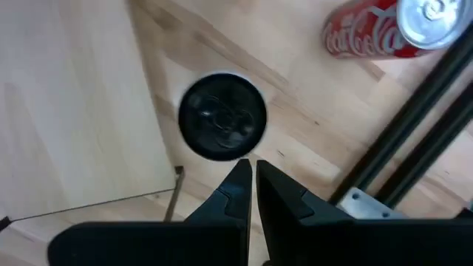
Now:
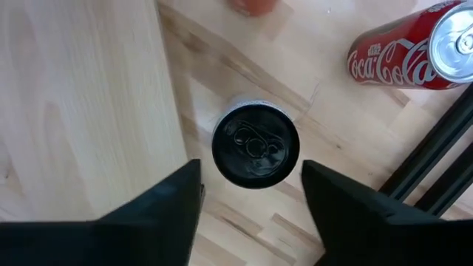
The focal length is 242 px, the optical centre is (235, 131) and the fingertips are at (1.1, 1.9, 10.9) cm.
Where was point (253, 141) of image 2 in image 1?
[220, 112]
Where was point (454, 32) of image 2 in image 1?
out of view
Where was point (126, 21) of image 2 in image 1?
out of view
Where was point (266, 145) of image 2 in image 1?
[234, 116]
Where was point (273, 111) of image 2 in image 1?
[240, 80]
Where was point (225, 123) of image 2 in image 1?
[190, 94]
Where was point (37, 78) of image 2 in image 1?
out of view
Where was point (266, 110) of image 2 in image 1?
[232, 79]
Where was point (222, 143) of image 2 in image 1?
[188, 116]
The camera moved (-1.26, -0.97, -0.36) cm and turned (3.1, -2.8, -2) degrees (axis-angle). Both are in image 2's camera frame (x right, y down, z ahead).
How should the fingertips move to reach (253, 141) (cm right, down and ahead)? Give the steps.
Match in image 1: (220, 112)
Lens distortion: small
With the camera's turn undone = (220, 112) rotated by (-3.1, 2.8, 2) degrees = (232, 125)
Parallax in x = 232 - 253 = -21 px
Pixels from centre = 232 - 235 = -3 px
Depth = (focal length * move right - pixels from centre * move ahead) / parallax = (242 * (-1.26) - (-3) * (-0.36)) / (-21) = (-304.92 - 1.08) / (-21) = -306 / (-21) = 14.6 cm
Right of the camera = (x - centre x) * depth / focal length = (253 - 235) * 14.6 / 242 = 1.1 cm
Down from the camera = (y - centre y) * depth / focal length = (141 - 131) * 14.6 / 242 = 0.6 cm
Offset = (right, down, depth) - fingertips = (1.1, 0.6, 14.6) - (1.1, 1.9, 10.9) = (0.0, -1.3, 3.7) cm
Between the fingers? no
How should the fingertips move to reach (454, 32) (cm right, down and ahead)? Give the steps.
Match in image 1: out of view, so can't triangulate
Depth by eye ~ 16.3 cm
Right of the camera ~ 15.0 cm
Down from the camera ~ -6.8 cm
Offset = (right, down, depth) - fingertips = (15.0, -6.8, 16.3) - (1.1, 1.9, 10.9) = (13.9, -8.7, 5.4) cm
Between the fingers? no
